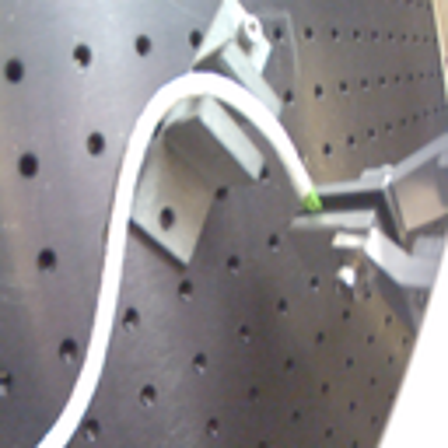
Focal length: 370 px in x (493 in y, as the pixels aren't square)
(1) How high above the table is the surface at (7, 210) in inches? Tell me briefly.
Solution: It's 0.0 in up.
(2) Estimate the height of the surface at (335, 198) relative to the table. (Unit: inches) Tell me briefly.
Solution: Its height is 1.9 in.
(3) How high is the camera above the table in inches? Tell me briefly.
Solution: The camera is at 5.0 in.
